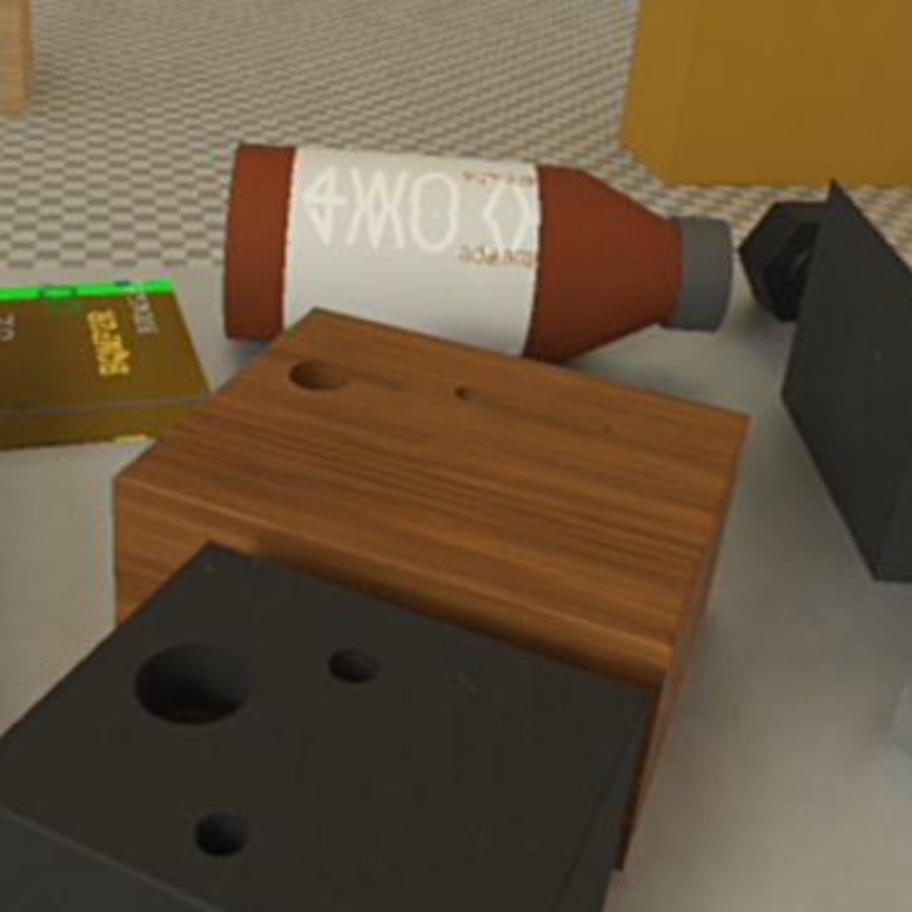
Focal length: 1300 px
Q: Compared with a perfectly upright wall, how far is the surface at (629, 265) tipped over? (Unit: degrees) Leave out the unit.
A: 23
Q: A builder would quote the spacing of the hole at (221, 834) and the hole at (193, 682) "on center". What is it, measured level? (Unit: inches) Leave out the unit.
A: 1
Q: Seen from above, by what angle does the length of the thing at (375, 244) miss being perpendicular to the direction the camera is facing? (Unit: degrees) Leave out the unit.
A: 2
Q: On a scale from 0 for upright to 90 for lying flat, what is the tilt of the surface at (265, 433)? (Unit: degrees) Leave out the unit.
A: 90
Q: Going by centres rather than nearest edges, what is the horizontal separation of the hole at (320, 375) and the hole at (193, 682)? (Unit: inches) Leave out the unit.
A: 3
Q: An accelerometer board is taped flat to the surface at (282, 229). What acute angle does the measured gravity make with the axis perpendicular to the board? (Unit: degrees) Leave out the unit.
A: 59
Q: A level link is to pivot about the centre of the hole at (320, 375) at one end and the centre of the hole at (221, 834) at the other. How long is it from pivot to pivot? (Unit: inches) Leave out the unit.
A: 4
